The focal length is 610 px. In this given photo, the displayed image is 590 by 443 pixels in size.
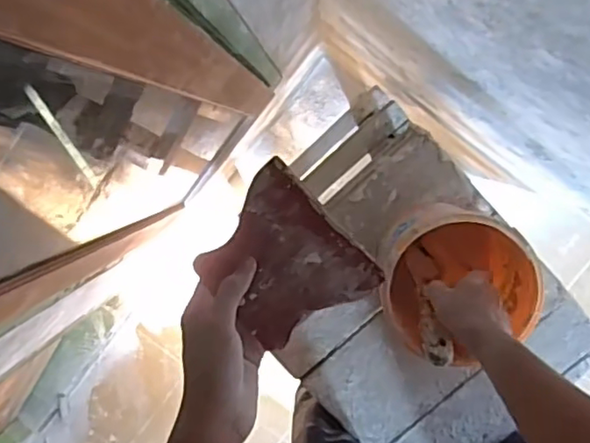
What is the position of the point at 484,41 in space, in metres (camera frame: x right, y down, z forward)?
(0.210, -0.200, 0.680)

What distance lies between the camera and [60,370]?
200.9cm

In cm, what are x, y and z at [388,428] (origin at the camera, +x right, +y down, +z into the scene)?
(13.0, 28.9, 84.9)

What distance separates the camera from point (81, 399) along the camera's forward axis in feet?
6.711

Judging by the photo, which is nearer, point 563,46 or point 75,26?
point 75,26

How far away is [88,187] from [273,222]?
1538mm

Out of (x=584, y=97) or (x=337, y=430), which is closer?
(x=584, y=97)

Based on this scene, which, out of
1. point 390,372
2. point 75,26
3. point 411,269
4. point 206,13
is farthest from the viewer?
point 390,372

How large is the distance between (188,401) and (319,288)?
123 mm

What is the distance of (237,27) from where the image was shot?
738 millimetres

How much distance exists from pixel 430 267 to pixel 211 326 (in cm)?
41.4

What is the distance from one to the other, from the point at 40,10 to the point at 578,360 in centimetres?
76.5

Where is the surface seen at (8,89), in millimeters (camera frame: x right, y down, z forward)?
(-187, -85, 389)

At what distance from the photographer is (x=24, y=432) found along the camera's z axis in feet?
6.667

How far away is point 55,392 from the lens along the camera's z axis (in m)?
2.031

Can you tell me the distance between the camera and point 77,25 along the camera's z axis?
0.385m

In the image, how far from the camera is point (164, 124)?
1.433 metres

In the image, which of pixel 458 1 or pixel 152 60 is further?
pixel 458 1

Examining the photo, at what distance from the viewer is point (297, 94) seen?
1.839m

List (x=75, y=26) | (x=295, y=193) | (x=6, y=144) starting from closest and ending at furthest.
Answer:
(x=75, y=26)
(x=295, y=193)
(x=6, y=144)

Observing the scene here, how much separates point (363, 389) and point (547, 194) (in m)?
1.288

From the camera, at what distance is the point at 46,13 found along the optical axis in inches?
13.48

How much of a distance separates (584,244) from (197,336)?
1751 mm
